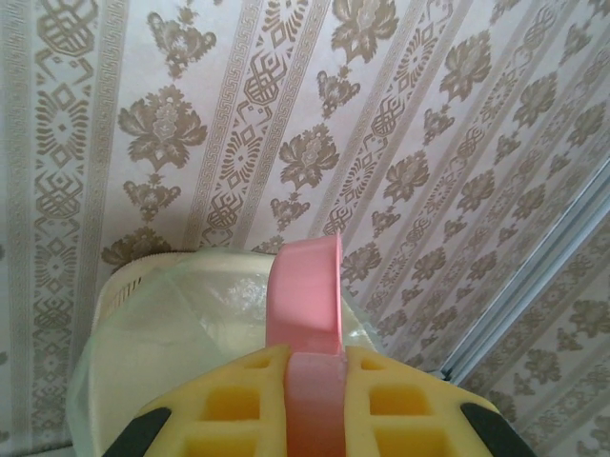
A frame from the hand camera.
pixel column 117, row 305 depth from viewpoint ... 11.7 in
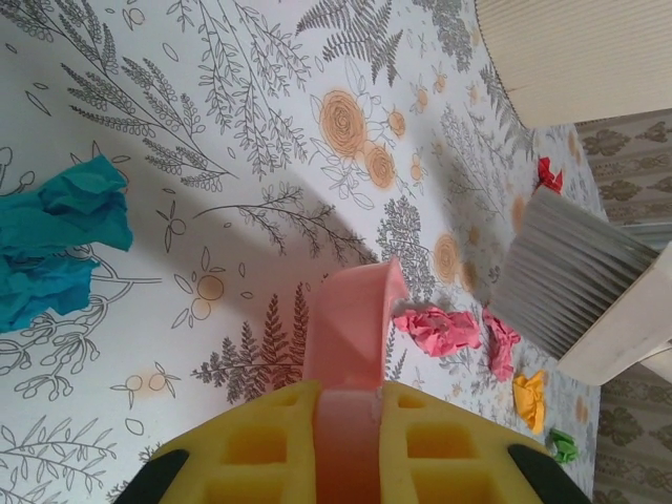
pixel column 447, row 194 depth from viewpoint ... 13.4 in
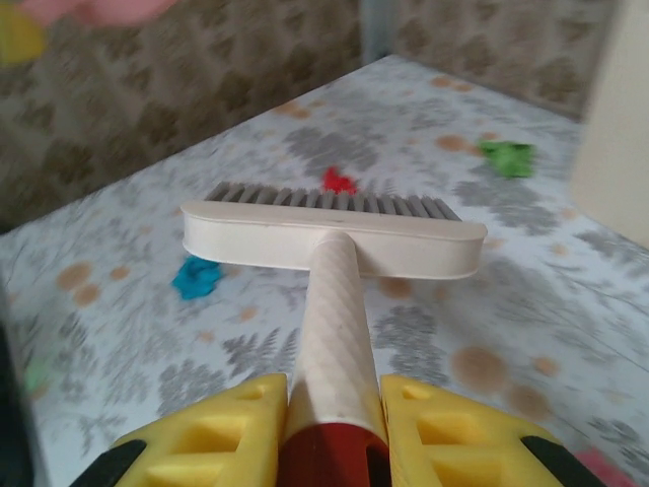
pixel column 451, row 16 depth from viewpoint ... 26.1 in
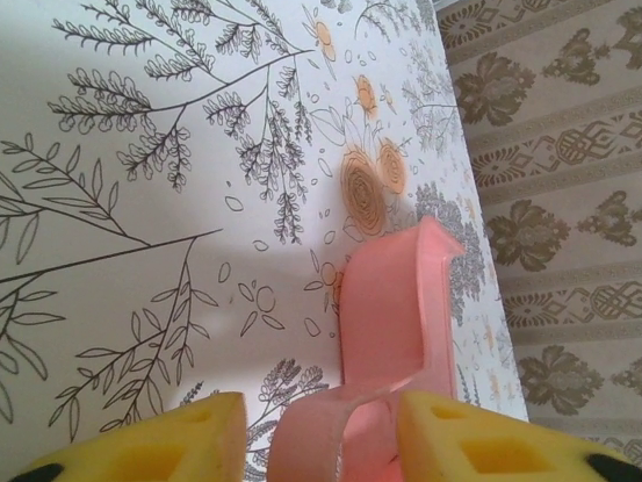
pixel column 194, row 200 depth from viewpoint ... 4.6 in
